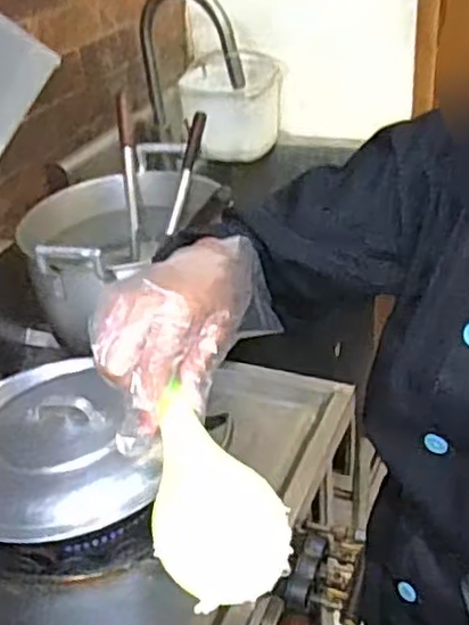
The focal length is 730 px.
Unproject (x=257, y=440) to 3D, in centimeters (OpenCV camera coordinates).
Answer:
(3.4, 18.9, 107.1)

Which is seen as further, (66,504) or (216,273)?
(66,504)

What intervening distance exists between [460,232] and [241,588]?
0.357 metres

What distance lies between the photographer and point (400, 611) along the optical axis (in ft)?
2.451

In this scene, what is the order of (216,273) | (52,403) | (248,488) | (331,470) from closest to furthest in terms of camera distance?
(248,488)
(216,273)
(52,403)
(331,470)

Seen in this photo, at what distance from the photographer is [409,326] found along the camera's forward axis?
2.064 ft

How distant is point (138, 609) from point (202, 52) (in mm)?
1362

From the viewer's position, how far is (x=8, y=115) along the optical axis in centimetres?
90.8

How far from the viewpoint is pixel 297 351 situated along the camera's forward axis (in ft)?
4.372

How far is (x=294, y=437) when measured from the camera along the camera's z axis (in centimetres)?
106.3

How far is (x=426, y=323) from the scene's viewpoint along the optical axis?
0.613 m

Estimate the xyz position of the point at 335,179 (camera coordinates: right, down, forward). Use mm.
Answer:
(91, -121, 667)

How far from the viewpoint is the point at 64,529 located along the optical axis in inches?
32.91

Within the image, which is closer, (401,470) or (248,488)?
(248,488)

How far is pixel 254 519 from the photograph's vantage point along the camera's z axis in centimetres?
37.4

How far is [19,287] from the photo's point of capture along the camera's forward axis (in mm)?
1320

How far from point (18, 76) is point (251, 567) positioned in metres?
0.737

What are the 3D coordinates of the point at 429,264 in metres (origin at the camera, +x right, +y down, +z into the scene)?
(0.163, -0.040, 0.613)

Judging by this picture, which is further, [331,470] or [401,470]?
[331,470]

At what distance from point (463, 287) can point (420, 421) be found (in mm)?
119

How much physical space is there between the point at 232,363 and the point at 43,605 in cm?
58.8

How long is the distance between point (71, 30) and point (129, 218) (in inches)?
15.49

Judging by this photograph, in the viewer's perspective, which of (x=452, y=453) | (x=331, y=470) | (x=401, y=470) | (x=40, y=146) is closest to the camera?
(x=452, y=453)
